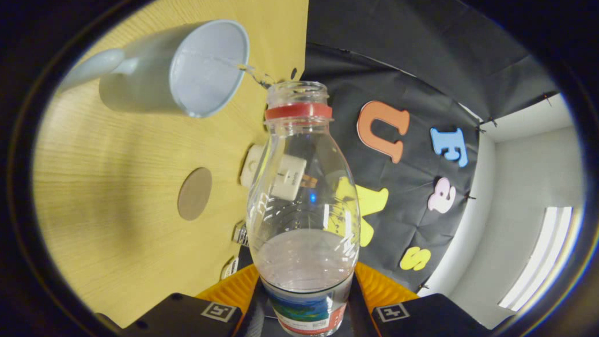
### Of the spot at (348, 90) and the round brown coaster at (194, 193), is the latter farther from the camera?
No.

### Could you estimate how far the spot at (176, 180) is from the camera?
26.5 cm.

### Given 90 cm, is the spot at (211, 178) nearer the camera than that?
Yes.

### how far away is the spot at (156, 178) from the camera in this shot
21.4 cm.

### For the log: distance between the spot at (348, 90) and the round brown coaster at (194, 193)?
86.9 cm.

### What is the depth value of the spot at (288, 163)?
8.7 cm.

